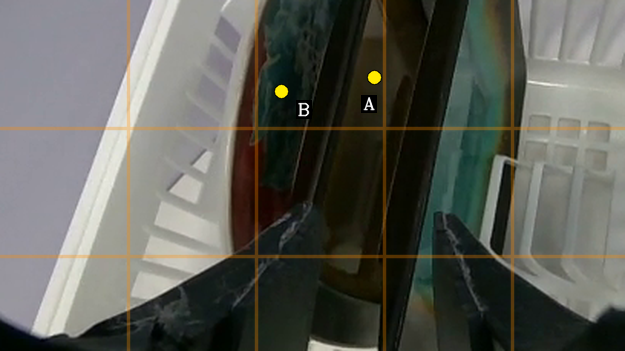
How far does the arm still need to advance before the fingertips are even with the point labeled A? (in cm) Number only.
10.7
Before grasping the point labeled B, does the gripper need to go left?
Yes.
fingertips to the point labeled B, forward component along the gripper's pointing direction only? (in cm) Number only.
9.3
